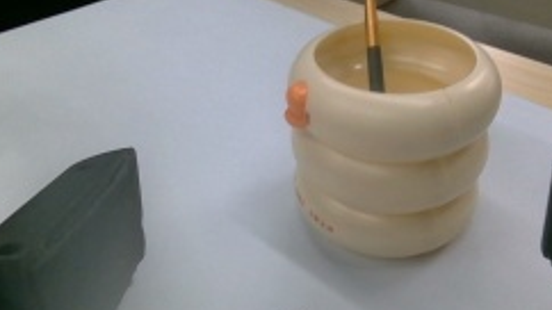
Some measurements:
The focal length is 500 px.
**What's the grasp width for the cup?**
approximately 9.2 centimeters

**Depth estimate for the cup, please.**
approximately 20.9 centimeters

